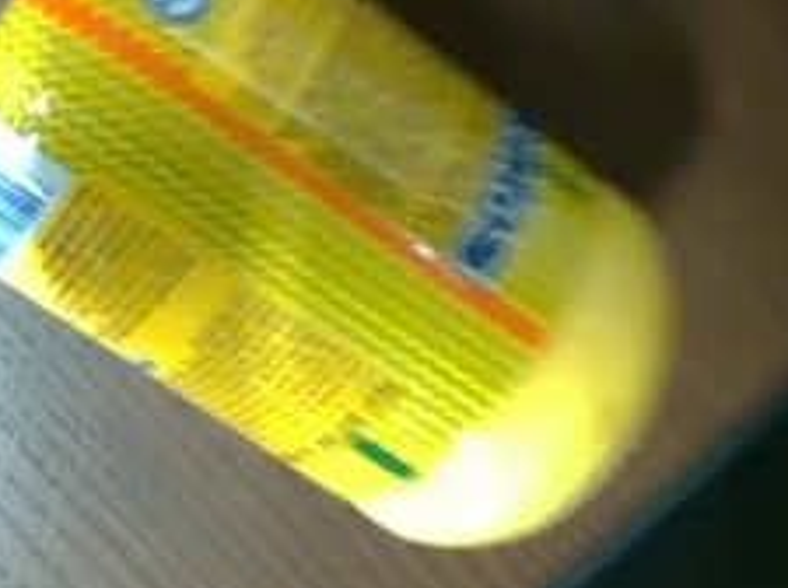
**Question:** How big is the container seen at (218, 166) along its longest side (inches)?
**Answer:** 3.6 in

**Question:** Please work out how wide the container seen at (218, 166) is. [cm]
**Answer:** 5.3 cm

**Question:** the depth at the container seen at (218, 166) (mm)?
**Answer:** 129 mm

